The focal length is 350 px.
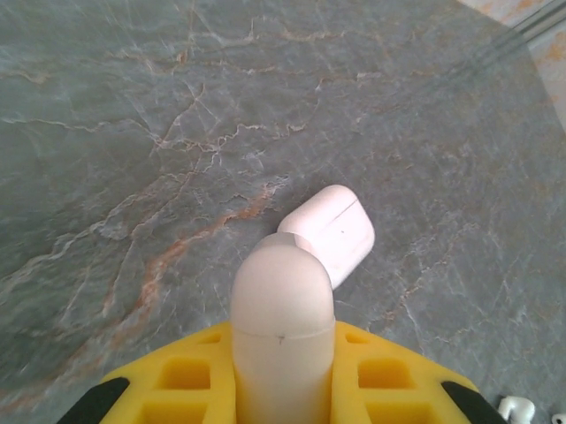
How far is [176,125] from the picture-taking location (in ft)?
0.556

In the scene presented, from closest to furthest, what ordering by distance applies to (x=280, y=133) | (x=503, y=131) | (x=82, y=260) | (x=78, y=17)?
(x=82, y=260)
(x=78, y=17)
(x=280, y=133)
(x=503, y=131)

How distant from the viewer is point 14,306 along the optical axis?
116 millimetres

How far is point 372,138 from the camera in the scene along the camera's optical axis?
0.255 m

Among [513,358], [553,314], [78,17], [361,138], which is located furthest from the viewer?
[553,314]

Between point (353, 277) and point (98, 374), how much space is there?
0.137 m

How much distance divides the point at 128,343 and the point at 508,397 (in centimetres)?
26.1

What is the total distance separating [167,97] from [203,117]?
0.78 inches

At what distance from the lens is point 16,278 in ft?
0.388

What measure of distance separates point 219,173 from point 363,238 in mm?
85

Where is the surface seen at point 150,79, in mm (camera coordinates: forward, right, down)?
(169, -63, -65)

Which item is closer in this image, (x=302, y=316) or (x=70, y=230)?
(x=302, y=316)

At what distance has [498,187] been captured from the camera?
1.141ft

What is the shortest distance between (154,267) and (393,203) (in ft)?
0.558

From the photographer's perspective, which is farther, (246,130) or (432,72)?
(432,72)

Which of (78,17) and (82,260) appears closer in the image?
(82,260)

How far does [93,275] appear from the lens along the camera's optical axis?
131 millimetres

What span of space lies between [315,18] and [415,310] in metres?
0.222

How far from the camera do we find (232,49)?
205 mm

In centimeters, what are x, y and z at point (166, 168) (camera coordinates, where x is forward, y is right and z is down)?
(16.0, -5.2, -2.1)

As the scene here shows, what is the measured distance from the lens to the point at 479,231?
0.989 ft

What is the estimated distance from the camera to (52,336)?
0.391ft

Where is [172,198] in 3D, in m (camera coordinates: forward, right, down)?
(0.158, -0.048, -0.007)
